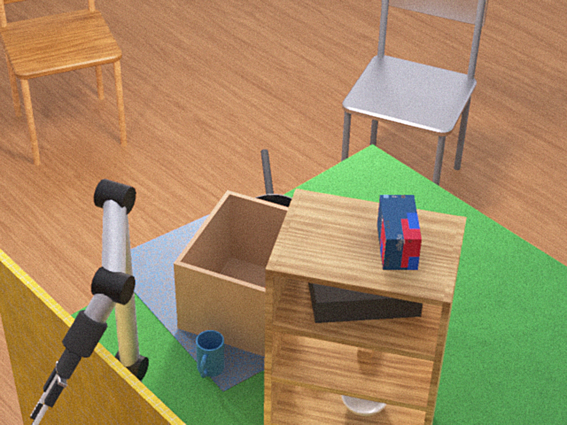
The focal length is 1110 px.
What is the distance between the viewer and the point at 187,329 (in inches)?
108.04

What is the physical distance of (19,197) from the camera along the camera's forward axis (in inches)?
178.15

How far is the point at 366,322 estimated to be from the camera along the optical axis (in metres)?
2.155

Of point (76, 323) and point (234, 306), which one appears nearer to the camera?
point (76, 323)

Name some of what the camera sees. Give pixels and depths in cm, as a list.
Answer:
- box (399, 232): 202.0 cm

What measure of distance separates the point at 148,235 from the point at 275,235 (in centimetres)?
160.5

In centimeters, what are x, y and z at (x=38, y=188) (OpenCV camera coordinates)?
(-101.1, -10.1, 457.1)

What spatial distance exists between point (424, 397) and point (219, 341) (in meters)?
0.616

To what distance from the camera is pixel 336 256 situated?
2082 millimetres

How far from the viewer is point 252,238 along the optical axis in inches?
113.34

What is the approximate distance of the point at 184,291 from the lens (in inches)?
104.73

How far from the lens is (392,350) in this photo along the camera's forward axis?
210.6cm

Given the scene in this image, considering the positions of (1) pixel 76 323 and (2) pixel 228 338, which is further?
(2) pixel 228 338

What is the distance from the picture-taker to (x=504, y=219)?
4472 mm

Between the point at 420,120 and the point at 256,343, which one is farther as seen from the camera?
the point at 420,120

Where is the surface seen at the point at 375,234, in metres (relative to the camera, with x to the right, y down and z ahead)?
(0.176, 0.042, 2.132)

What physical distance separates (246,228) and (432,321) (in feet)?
2.701

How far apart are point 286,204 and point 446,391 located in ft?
2.334
